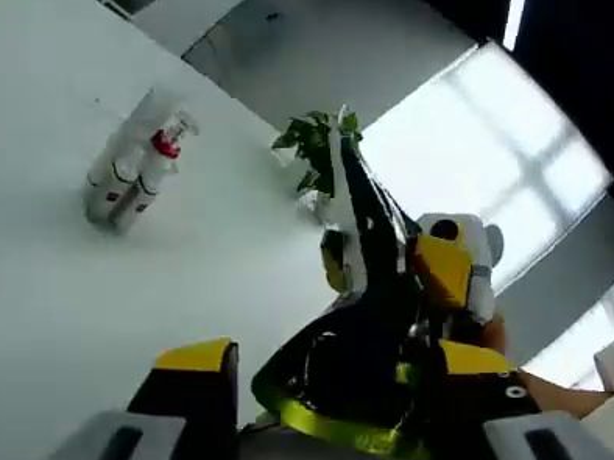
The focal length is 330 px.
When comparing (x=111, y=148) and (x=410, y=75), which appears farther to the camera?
(x=410, y=75)

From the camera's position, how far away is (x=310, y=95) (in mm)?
2793

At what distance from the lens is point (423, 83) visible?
8.125 ft

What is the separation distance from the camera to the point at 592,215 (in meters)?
1.91

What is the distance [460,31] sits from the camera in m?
2.36

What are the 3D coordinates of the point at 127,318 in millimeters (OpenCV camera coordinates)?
(-204, 104, 323)

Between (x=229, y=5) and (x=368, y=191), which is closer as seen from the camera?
(x=368, y=191)

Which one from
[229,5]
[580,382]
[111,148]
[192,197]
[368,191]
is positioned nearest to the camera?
[368,191]

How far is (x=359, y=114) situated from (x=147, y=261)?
254.7cm

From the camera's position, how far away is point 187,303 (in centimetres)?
43.1

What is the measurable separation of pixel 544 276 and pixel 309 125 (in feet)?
7.10

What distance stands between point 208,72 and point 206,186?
3.09m

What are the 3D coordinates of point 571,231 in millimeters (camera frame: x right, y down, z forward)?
(2071, 68, 1985)

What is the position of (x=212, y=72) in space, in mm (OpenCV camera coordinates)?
(-1056, -1669, 3168)

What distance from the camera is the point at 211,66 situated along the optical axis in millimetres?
3179

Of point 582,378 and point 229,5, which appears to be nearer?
point 582,378

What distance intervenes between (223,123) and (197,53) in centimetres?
290.2

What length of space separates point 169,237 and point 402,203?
2.30 meters

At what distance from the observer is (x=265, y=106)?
2934 millimetres

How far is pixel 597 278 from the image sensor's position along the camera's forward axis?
6.095 feet

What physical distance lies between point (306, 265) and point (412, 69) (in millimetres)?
2362

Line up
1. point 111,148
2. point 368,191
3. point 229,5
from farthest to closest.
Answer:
point 229,5, point 111,148, point 368,191

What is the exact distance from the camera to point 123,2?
4.789ft
